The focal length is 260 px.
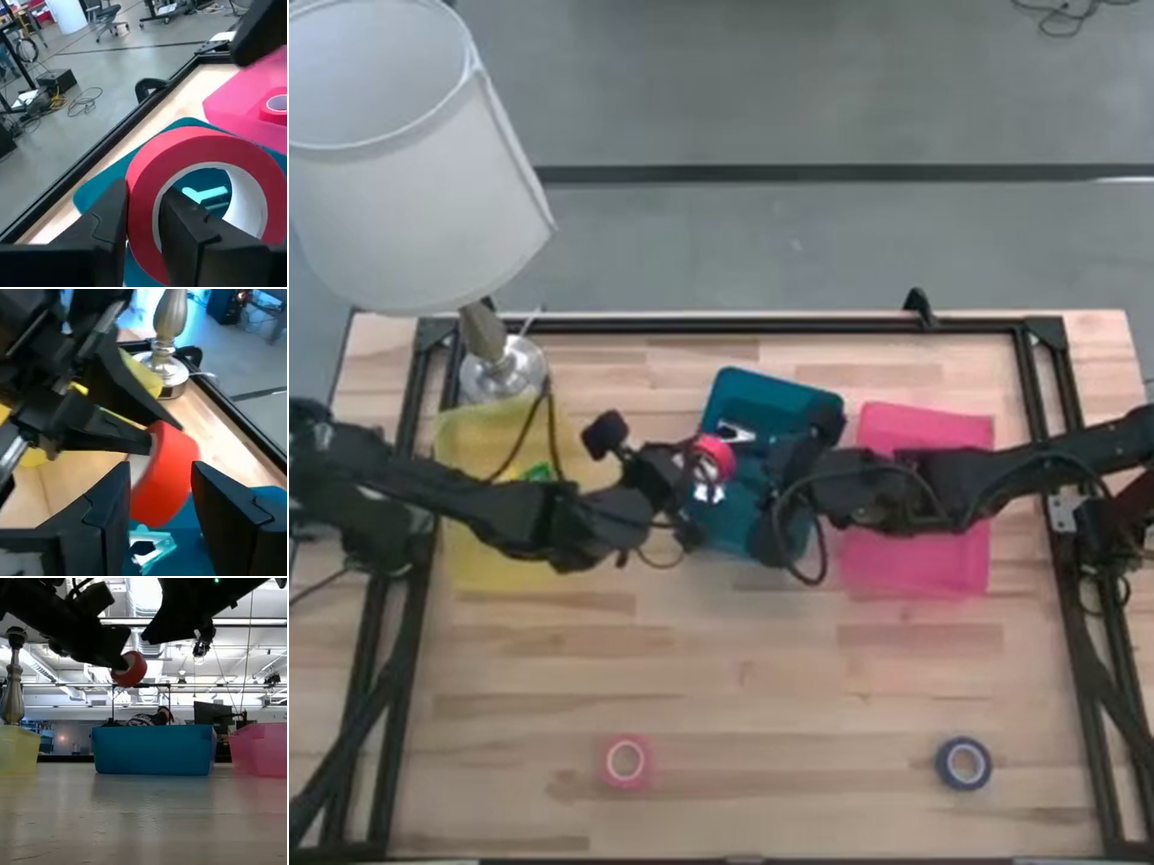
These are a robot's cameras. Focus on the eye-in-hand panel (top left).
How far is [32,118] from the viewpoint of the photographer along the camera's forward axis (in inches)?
121.41

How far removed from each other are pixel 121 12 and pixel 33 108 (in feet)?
11.106

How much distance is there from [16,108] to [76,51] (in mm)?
2179

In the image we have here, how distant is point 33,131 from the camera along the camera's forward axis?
9.121ft

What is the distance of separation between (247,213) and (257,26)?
7.4cm

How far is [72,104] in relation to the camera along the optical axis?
3008mm

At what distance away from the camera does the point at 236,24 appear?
10.349ft

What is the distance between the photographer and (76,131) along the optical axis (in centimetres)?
246.3

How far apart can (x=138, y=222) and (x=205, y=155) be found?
0.035 metres

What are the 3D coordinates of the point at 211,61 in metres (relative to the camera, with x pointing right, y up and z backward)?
(0.153, 0.186, -0.606)

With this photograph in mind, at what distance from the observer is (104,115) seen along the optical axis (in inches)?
99.52

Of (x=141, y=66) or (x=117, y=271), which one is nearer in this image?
(x=117, y=271)

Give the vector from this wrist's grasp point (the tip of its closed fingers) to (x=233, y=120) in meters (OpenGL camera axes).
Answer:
(0.110, 0.049, -0.216)

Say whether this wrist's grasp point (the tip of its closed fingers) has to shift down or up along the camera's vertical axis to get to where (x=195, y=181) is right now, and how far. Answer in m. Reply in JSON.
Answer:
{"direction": "down", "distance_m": 0.029}

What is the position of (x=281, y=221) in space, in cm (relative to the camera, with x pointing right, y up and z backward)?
(5.4, -3.0, -10.6)

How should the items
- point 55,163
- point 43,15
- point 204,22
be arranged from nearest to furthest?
point 55,163
point 204,22
point 43,15

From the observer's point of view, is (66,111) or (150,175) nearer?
(150,175)

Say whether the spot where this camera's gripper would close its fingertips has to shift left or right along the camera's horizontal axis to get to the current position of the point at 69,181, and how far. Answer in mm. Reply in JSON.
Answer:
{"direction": "left", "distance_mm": 120}

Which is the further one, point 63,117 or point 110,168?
point 63,117

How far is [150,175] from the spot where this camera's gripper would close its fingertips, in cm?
1.9

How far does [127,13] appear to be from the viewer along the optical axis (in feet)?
17.456

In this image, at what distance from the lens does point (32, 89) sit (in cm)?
346.9

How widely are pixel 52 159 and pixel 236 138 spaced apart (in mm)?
2276

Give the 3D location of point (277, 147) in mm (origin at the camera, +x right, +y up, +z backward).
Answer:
(145, -4, -297)

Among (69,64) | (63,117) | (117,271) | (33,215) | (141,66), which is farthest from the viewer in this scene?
(69,64)

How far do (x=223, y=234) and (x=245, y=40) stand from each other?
67mm

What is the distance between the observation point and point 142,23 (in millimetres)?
4785
